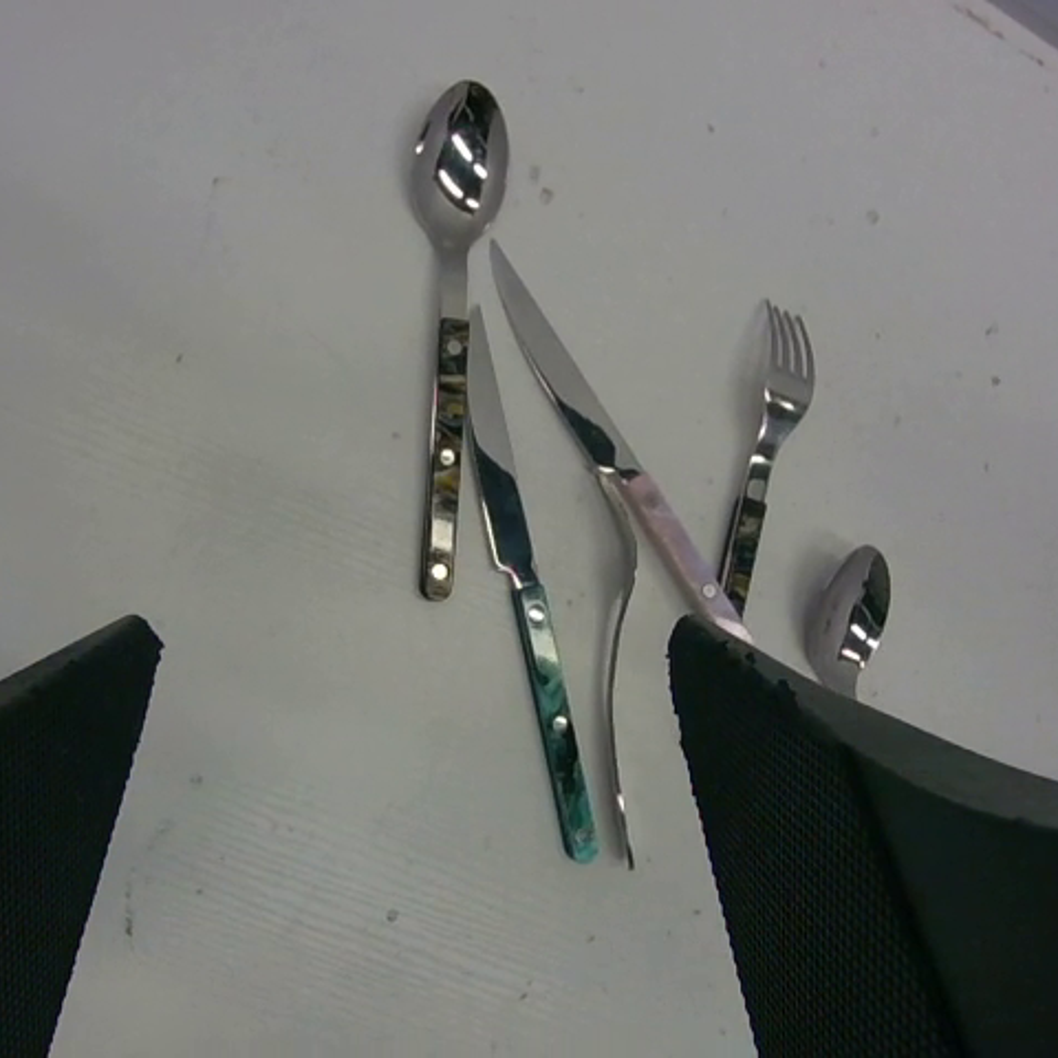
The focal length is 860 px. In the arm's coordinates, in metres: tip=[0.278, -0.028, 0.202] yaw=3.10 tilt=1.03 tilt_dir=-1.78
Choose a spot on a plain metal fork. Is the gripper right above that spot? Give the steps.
Plain metal fork: pixel (613, 686)
Spot straight below the gripper: (284, 676)
Error right in the image ≈ 0.138 m
Error up in the image ≈ -0.004 m
Image right, in the arm's axes = (cos(yaw), sin(yaw)) = (cos(3.10), sin(3.10)) = (-0.999, 0.042)
Image up, in the arm's axes = (-sin(yaw), cos(yaw)) = (-0.042, -0.999)
Move = error right × image right + error up × image up = 0.138 × (-0.999, 0.042) + (-0.004) × (-0.042, -0.999) = (-0.138, 0.010) m
Target = tip + move = (0.278, -0.028) + (-0.138, 0.010) = (0.140, -0.018) m
Length of the move = √((-0.138)² + 0.010²) = 0.138 m
Lined up (within 0.02 m)? 0.138 ≥ 0.02, so no
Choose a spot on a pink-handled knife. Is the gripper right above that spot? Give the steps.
Pink-handled knife: pixel (600, 430)
Spot straight below the gripper: (284, 676)
Error right in the image ≈ 0.132 m
Error up in the image ≈ 0.106 m
Image right, in the arm's axes = (cos(yaw), sin(yaw)) = (cos(3.10), sin(3.10)) = (-0.999, 0.042)
Image up, in the arm's axes = (-sin(yaw), cos(yaw)) = (-0.042, -0.999)
Move = error right × image right + error up × image up = 0.132 × (-0.999, 0.042) + 0.106 × (-0.042, -0.999) = (-0.136, -0.100) m
Target = tip + move = (0.278, -0.028) + (-0.136, -0.100) = (0.142, -0.128) m
Length of the move = √((-0.136)² + (-0.100)²) = 0.169 m
Lined up (within 0.02 m)? 0.169 ≥ 0.02, so no
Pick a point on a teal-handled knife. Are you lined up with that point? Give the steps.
Teal-handled knife: pixel (519, 578)
Spot straight below the gripper: (284, 676)
Error right in the image ≈ 0.094 m
Error up in the image ≈ 0.040 m
Image right, in the arm's axes = (cos(yaw), sin(yaw)) = (cos(3.10), sin(3.10)) = (-0.999, 0.042)
Image up, in the arm's axes = (-sin(yaw), cos(yaw)) = (-0.042, -0.999)
Move = error right × image right + error up × image up = 0.094 × (-0.999, 0.042) + 0.040 × (-0.042, -0.999) = (-0.096, -0.036) m
Target = tip + move = (0.278, -0.028) + (-0.096, -0.036) = (0.182, -0.064) m
Length of the move = √((-0.096)² + (-0.036)²) = 0.103 m
Lined up (within 0.02 m)? 0.103 ≥ 0.02, so no
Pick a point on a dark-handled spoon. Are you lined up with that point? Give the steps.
Dark-handled spoon: pixel (452, 265)
Spot straight below the gripper: (284, 676)
Error right in the image ≈ 0.064 m
Error up in the image ≈ 0.171 m
Image right, in the arm's axes = (cos(yaw), sin(yaw)) = (cos(3.10), sin(3.10)) = (-0.999, 0.042)
Image up, in the arm's axes = (-sin(yaw), cos(yaw)) = (-0.042, -0.999)
Move = error right × image right + error up × image up = 0.064 × (-0.999, 0.042) + 0.171 × (-0.042, -0.999) = (-0.071, -0.168) m
Target = tip + move = (0.278, -0.028) + (-0.071, -0.168) = (0.207, -0.196) m
Length of the move = √((-0.071)² + (-0.168)²) = 0.182 m
Lined up (within 0.02 m)? 0.182 ≥ 0.02, so no
